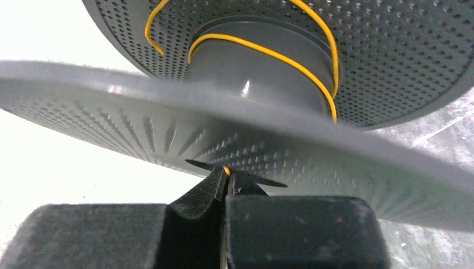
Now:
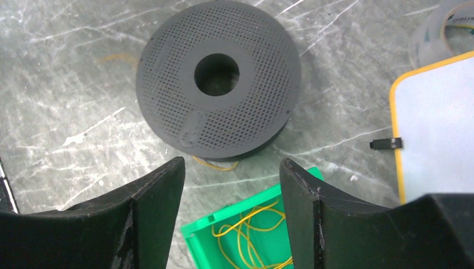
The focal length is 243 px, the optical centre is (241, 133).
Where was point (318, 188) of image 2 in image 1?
on the gripper
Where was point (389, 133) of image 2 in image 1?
out of view
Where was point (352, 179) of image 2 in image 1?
out of view
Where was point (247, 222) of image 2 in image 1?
out of view
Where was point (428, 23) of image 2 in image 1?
out of view
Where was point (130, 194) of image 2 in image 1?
on the gripper
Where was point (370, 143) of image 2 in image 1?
out of view
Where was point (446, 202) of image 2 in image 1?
on the gripper
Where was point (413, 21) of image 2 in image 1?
out of view
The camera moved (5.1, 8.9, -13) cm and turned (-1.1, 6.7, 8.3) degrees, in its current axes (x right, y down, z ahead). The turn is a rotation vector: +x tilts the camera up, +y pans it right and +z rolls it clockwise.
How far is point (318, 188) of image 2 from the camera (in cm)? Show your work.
Match in image 1: it moves with the camera, so can't triangulate
Depth by eye ≈ 9.3 cm
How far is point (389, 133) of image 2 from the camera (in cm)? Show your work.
Match in image 1: out of view, so can't triangulate
Depth by eye ≈ 32.5 cm
